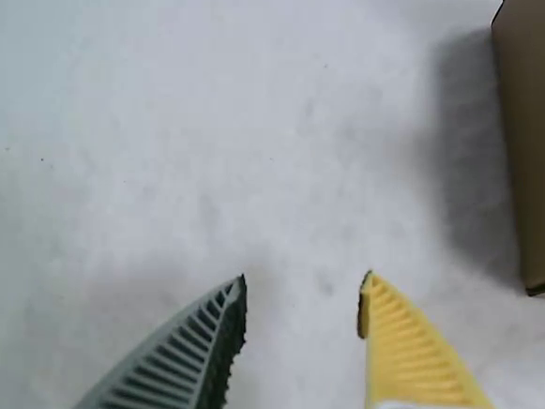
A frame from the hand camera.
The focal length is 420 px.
A straight line from the spot at pixel (137,171) to the box near (540,137) would be eighteen centimetres long.
The camera is separated from the spot at pixel (464,295) by seventeen centimetres.
Weighing the spot at pixel (137,171) against the spot at pixel (50,384) for camera distance, the nearer is the spot at pixel (50,384).
The spot at pixel (355,159) and the spot at pixel (464,295) are seven centimetres apart.
As far as I can tell, the box near (540,137) is seventeen centimetres from the camera.
A straight line from the spot at pixel (60,19) to the spot at pixel (233,245) would be seventeen centimetres long.
The spot at pixel (355,159) has a depth from the camera of twenty centimetres.
